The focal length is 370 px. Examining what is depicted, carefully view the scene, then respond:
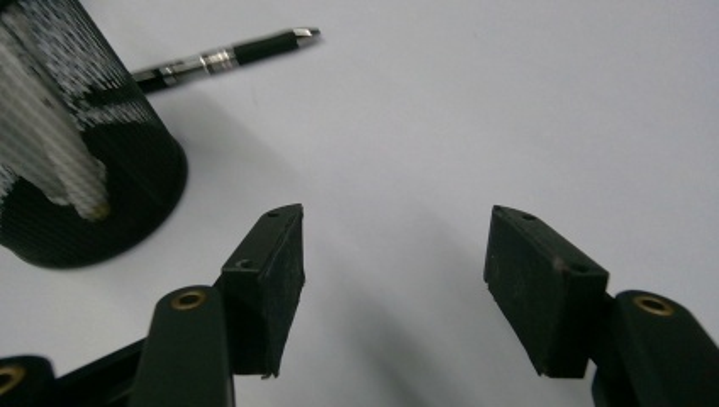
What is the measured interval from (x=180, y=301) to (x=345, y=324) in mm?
85

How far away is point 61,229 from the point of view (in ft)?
0.46

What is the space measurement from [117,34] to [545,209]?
28.8cm

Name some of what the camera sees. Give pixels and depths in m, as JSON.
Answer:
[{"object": "pen", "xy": [229, 55], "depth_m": 0.218}, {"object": "cup", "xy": [83, 178], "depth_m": 0.131}]

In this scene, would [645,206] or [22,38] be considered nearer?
[22,38]

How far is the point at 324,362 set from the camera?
0.439 ft

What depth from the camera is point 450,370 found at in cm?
13.1

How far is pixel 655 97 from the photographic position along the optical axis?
0.651ft

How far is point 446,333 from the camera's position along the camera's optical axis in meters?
0.14

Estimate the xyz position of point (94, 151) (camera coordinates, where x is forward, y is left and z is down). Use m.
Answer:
(0.130, 0.094, -0.018)

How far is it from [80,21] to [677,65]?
0.955ft

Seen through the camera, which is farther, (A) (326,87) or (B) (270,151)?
(A) (326,87)

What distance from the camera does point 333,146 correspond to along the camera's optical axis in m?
0.19

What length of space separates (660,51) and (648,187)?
0.11 meters

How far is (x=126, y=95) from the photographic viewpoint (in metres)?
0.14

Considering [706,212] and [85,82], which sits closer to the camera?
[85,82]

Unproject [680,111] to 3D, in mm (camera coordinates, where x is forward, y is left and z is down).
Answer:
(193, -169, -49)

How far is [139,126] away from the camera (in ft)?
0.49
